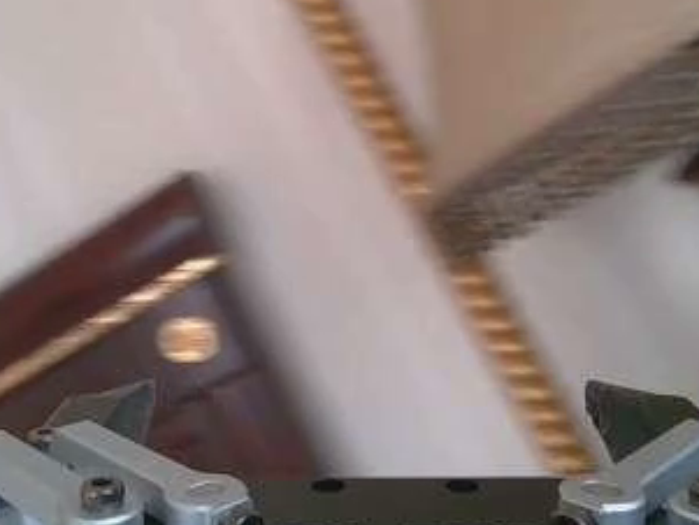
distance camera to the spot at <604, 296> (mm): 925
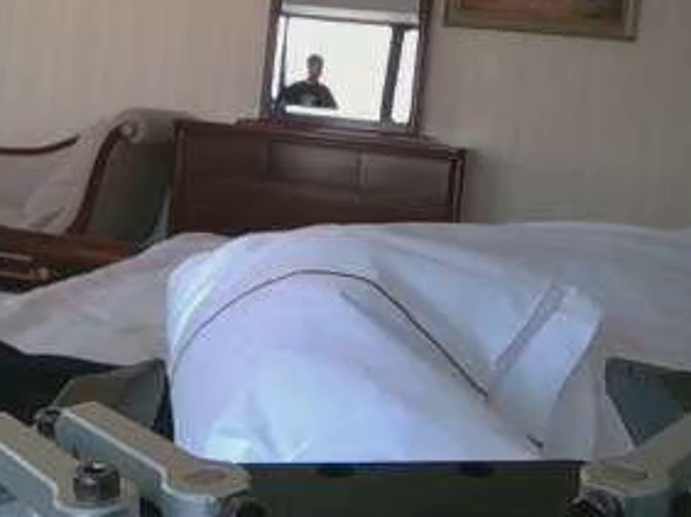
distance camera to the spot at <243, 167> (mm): 3750
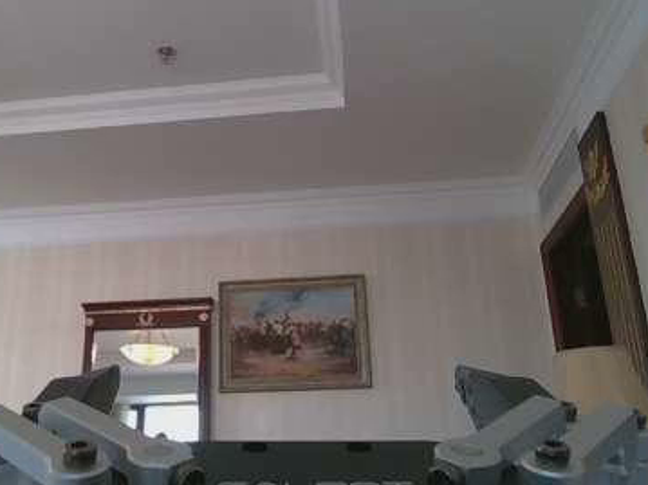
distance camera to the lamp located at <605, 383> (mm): 2281
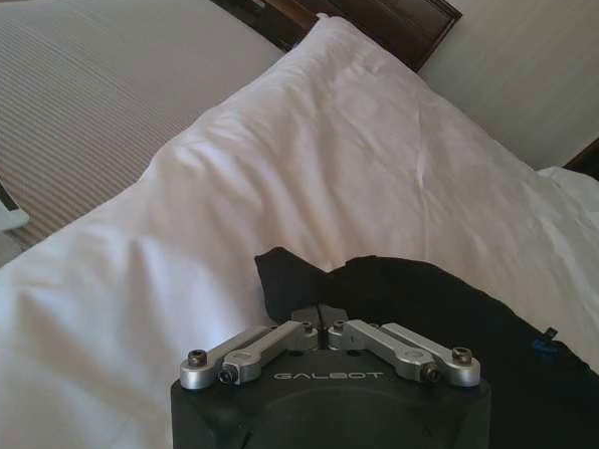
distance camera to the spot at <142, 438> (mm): 188
